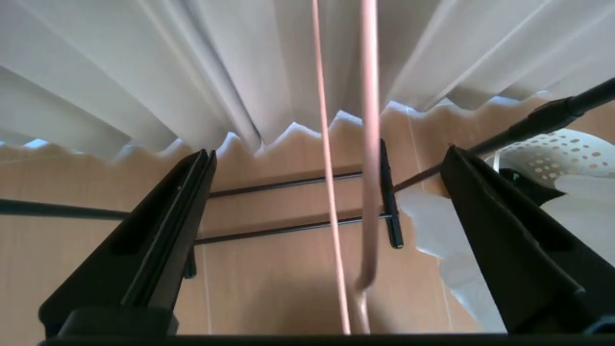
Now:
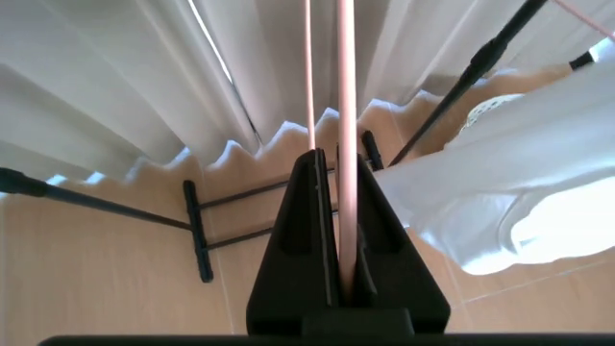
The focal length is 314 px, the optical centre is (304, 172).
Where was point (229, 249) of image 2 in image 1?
[216, 247]
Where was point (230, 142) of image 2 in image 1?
[230, 134]
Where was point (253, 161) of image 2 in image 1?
[252, 159]
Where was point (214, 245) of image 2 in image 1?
[201, 241]
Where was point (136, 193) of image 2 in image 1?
[125, 177]
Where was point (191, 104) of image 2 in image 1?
[187, 95]
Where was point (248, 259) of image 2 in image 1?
[235, 259]
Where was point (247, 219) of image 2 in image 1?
[239, 219]
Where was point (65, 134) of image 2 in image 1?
[45, 112]
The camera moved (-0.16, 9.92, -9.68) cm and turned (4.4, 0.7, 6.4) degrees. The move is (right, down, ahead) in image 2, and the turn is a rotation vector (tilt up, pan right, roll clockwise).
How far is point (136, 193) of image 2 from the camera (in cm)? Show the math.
Match in image 1: (125, 177)
Lens distortion: small
With the camera's turn undone = (125, 177) rotated by (-4.4, -0.7, -6.4) degrees = (122, 222)
Disparity in y = 222 - 193 = 29 px
Pixels from centre = 222 - 172 = 50 px
Depth = (focal length * move down - pixels from centre * move ahead) / disparity = (314 * 9.92 - 50 * (-9.68)) / 29 = (3114.88 - (-484)) / 29 = 3598.88 / 29 = 124.1 cm
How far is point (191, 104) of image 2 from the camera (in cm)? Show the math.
Match in image 1: (187, 95)
Lens distortion: small
With the camera's turn undone = (187, 95) rotated by (-4.4, -0.7, -6.4) degrees = (178, 133)
Disparity in y = 133 - 104 = 29 px
Pixels from centre = 133 - 172 = -39 px
Depth = (focal length * move down - pixels from centre * move ahead) / disparity = (314 * 9.92 - (-39) * (-9.68)) / 29 = (3114.88 - 377.52) / 29 = 2737.36 / 29 = 94.4 cm
